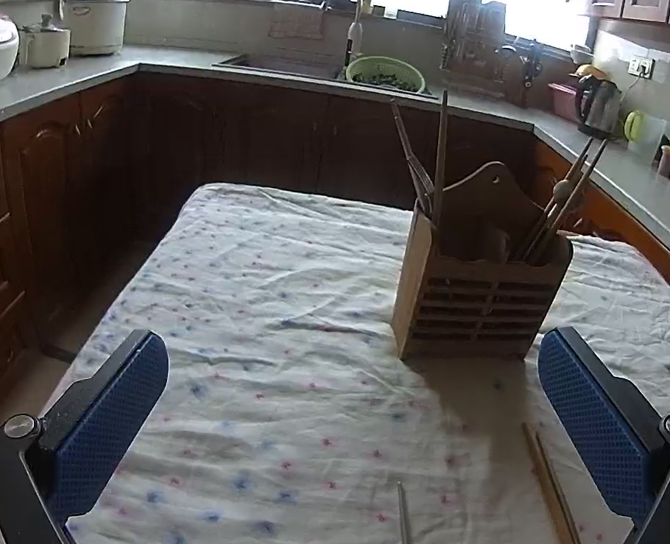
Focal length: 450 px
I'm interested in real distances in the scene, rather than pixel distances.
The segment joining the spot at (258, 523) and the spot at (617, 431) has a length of 10.3in.
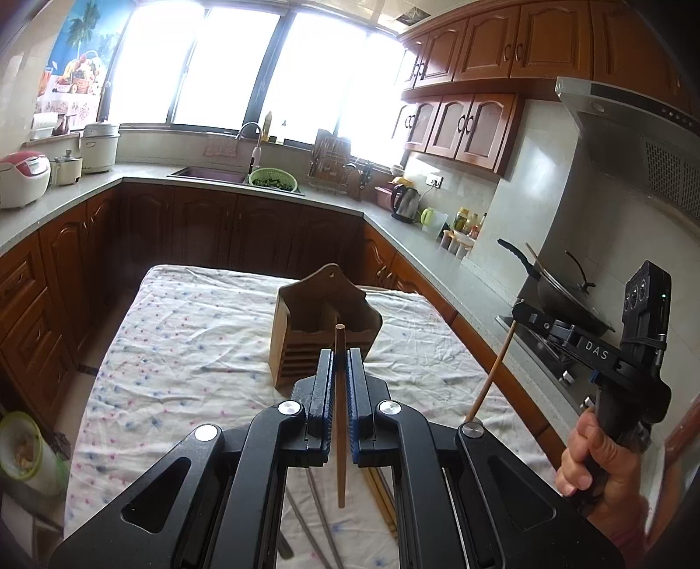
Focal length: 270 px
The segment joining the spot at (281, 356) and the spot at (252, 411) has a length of 3.7in.
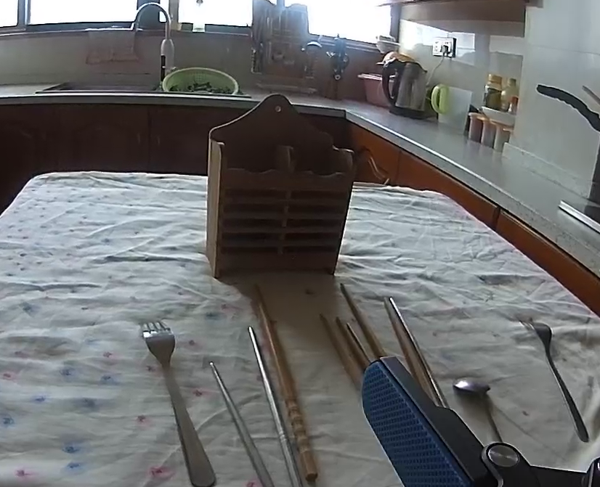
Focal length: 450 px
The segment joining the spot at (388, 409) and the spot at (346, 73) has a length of 81.4in.
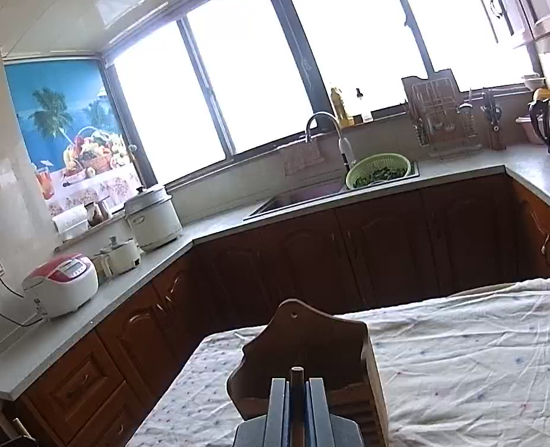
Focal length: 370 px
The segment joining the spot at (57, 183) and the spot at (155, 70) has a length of 41.7in.
